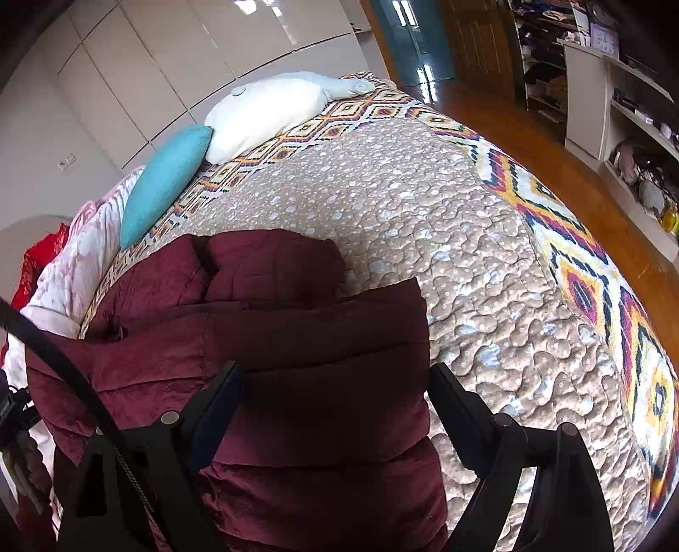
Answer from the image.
Which of the two, the point at (292, 115) or the point at (481, 309), is further from the camera?
the point at (292, 115)
Which object has the greater depth, the point at (285, 100) or the point at (432, 115)?
the point at (285, 100)
depth from camera for the point at (380, 382)
116 millimeters
Check whether the distance from the camera to the point at (400, 488) is below 200 millimeters.
yes
the camera and the point at (401, 468) less than 40 millimeters apart?
no
How long would a straight line from the point at (292, 115) to the point at (481, 309) be?
642 millimeters
